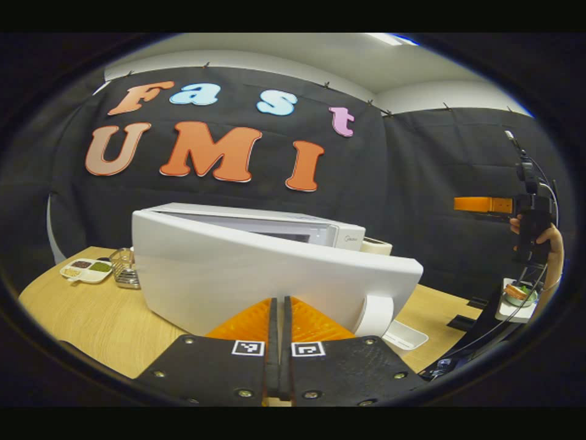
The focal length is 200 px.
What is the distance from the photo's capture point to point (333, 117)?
0.94 m

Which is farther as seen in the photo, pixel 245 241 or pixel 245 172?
pixel 245 172

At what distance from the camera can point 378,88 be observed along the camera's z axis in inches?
52.75

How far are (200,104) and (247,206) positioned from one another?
0.56 m

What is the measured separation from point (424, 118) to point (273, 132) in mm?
1083

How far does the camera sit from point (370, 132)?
3.555 feet

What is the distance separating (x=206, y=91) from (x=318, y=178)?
710mm

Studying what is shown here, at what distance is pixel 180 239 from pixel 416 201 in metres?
1.16

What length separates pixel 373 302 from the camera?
0.433 ft

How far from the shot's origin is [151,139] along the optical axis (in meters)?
0.56

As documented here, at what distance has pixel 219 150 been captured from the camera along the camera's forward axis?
26.91 inches

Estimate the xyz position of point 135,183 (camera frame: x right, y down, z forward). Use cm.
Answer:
(-60.8, -17.0, 56.5)

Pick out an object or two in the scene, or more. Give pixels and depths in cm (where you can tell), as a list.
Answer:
- white microwave (265, 226): 30.7 cm
- white tray (511, 312)
- small metal rack (125, 269): 35.7 cm
- wooden table (88, 318)
- divided seasoning dish (86, 269)
- door handle (375, 315): 12.3 cm

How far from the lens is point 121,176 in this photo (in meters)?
0.54

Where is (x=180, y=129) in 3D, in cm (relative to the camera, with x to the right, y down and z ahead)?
(-43.9, -41.7, 60.5)

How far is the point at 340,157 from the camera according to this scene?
0.96 m

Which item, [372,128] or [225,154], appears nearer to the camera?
[225,154]

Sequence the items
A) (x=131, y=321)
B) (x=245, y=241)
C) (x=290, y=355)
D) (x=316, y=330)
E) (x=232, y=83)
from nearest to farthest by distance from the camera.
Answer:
(x=290, y=355) < (x=316, y=330) < (x=245, y=241) < (x=131, y=321) < (x=232, y=83)
